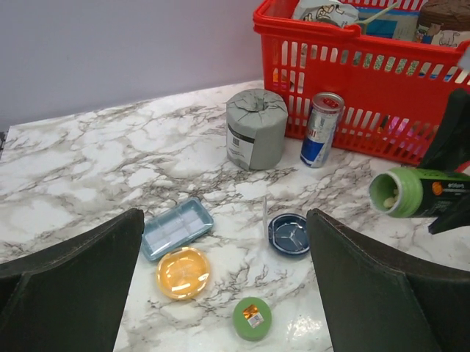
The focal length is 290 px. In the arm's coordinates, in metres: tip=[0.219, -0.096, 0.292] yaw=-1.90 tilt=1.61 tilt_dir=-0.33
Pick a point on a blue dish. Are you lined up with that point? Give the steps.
Blue dish: at (286, 229)
Spot straight below the gripper: (234, 345)
Error right in the picture ≈ 0.082 m
Error up in the picture ≈ 0.162 m
Picture right, in the arm's axes = (cos(yaw), sin(yaw)) = (cos(-1.90), sin(-1.90)) = (-0.323, -0.946)
Picture up, in the arm's axes = (-sin(yaw), cos(yaw)) = (0.946, -0.323)
Move = error right · picture right + error up · picture up = 0.082 · (-0.323, -0.946) + 0.162 · (0.946, -0.323) = (0.127, -0.130) m
Target = tip + move = (0.219, -0.096) + (0.127, -0.130) = (0.346, -0.226) m
Length of the move = √(0.127² + (-0.130)²) = 0.182 m
Lined up (within 0.02 m)? 0.182 ≥ 0.02, so no
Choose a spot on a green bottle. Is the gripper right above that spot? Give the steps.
Green bottle: at (404, 192)
Spot straight below the gripper: (234, 345)
Error right in the picture ≈ 0.156 m
Error up in the picture ≈ 0.079 m
Picture right, in the arm's axes = (cos(yaw), sin(yaw)) = (cos(-1.90), sin(-1.90)) = (-0.323, -0.946)
Picture up, in the arm's axes = (-sin(yaw), cos(yaw)) = (0.946, -0.323)
Move = error right · picture right + error up · picture up = 0.156 · (-0.323, -0.946) + 0.079 · (0.946, -0.323) = (0.024, -0.173) m
Target = tip + move = (0.219, -0.096) + (0.024, -0.173) = (0.243, -0.269) m
Length of the move = √(0.024² + (-0.173)²) = 0.175 m
Lined up (within 0.02 m)? 0.175 ≥ 0.02, so no
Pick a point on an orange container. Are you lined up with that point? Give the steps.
Orange container: at (393, 83)
Spot straight below the gripper: (234, 345)
Error right in the picture ≈ 0.245 m
Error up in the picture ≈ 0.316 m
Picture right, in the arm's axes = (cos(yaw), sin(yaw)) = (cos(-1.90), sin(-1.90)) = (-0.323, -0.946)
Picture up, in the arm's axes = (-sin(yaw), cos(yaw)) = (0.946, -0.323)
Move = error right · picture right + error up · picture up = 0.245 · (-0.323, -0.946) + 0.316 · (0.946, -0.323) = (0.220, -0.334) m
Target = tip + move = (0.219, -0.096) + (0.220, -0.334) = (0.439, -0.430) m
Length of the move = √(0.220² + (-0.334)²) = 0.400 m
Lined up (within 0.02 m)? 0.400 ≥ 0.02, so no
